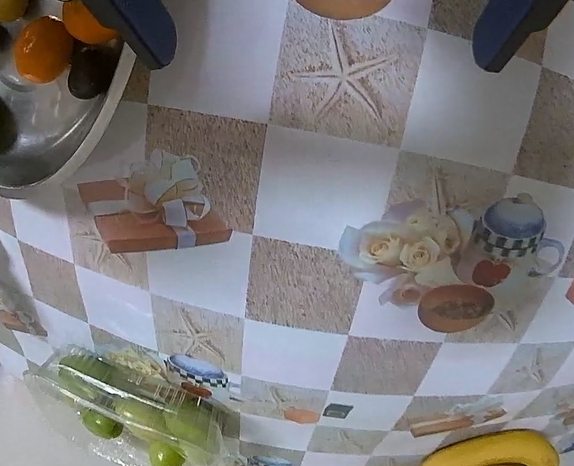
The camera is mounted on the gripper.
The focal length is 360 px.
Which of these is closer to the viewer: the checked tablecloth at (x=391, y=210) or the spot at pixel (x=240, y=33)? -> The spot at pixel (x=240, y=33).
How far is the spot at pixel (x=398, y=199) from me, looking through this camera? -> 18.0cm.
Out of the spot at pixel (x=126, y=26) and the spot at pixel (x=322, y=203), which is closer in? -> The spot at pixel (x=126, y=26).
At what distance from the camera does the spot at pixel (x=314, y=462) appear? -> 33.2cm.
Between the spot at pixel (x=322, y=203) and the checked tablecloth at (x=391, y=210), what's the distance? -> 3.7cm.
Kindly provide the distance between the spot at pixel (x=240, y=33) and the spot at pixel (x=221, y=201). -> 8.8cm.
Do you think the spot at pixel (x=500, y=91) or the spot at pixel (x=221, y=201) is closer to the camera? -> The spot at pixel (x=500, y=91).
